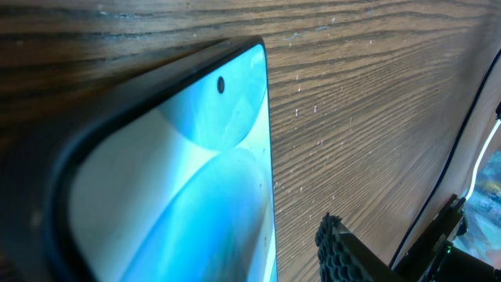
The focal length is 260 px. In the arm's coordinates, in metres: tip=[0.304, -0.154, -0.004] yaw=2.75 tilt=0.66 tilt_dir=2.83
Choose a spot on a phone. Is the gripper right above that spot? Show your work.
Phone: at (155, 211)
Going straight down, the gripper lands at: (244, 227)
Offset right in the picture ≈ -0.032 m
Offset up in the picture ≈ 0.027 m
Picture right, in the arm's axes = (cos(yaw), sin(yaw)) = (cos(2.75), sin(2.75)) = (-0.924, 0.382)
Picture up, in the arm's axes = (-sin(yaw), cos(yaw)) = (-0.382, -0.924)
Move = offset right * picture right + offset up * picture up = -0.032 * (-0.924, 0.382) + 0.027 * (-0.382, -0.924) = (0.019, -0.037) m
New position = tip + move = (0.304, -0.154) + (0.019, -0.037) = (0.323, -0.191) m
Distance to move = sqrt(0.019^2 + (-0.037)^2) = 0.042 m
Lined up (within 0.02 m)? 0.042 >= 0.02, so no
